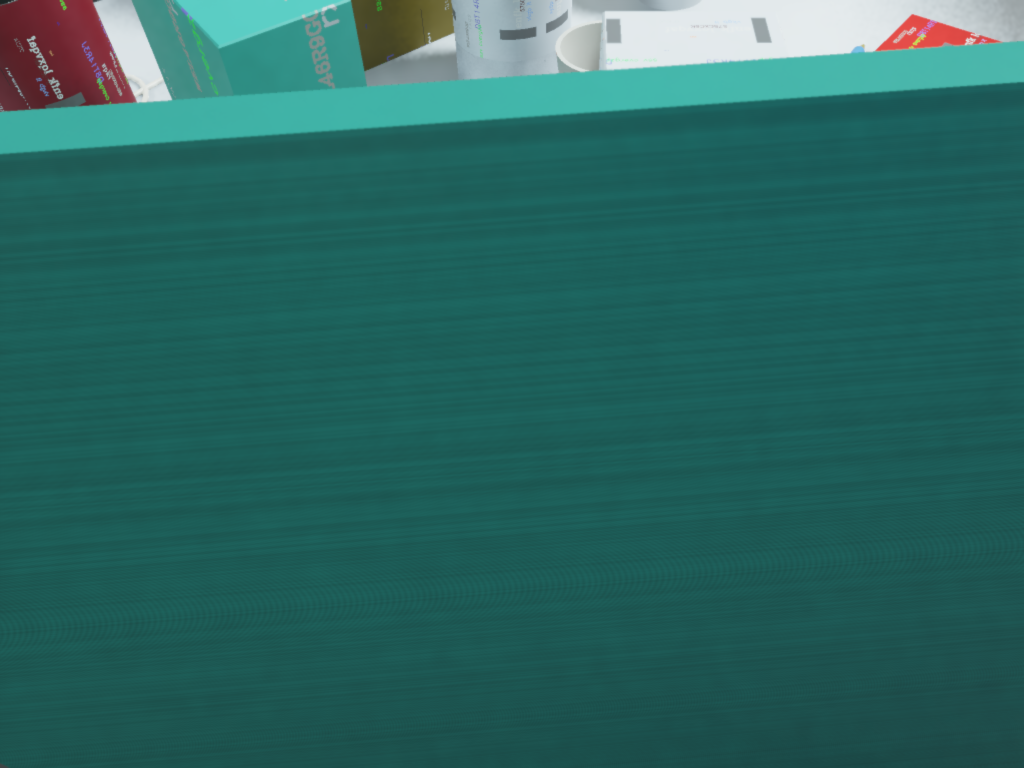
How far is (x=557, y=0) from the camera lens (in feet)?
1.873

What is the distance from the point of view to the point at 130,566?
15.98 inches

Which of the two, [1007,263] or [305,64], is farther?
[305,64]

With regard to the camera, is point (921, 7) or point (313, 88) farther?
point (921, 7)

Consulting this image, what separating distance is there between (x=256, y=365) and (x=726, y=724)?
0.587m

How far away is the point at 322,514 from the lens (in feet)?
1.245

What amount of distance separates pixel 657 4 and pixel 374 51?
0.248 m

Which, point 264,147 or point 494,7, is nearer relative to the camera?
point 264,147

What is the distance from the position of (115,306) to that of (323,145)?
9.6 centimetres

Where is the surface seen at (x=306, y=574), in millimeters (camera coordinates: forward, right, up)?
(427, -107, -99)

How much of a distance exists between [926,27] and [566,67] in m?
0.291

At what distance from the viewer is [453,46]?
0.682m

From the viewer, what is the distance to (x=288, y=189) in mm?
234

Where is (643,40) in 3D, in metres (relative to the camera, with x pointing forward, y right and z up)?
(0.288, 0.046, 0.121)

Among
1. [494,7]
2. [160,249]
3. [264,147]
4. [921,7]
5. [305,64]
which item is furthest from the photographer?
[921,7]

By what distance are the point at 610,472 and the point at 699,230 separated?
0.467ft

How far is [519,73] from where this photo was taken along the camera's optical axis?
1.967 ft

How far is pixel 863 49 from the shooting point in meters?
0.643

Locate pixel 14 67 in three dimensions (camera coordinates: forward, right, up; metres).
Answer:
(0.454, -0.276, 0.175)

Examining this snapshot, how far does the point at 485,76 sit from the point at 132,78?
0.292 m

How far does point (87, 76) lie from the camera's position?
0.482m

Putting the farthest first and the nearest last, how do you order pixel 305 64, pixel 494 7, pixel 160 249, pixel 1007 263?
1. pixel 494 7
2. pixel 305 64
3. pixel 1007 263
4. pixel 160 249

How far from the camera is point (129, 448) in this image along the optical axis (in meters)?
0.328
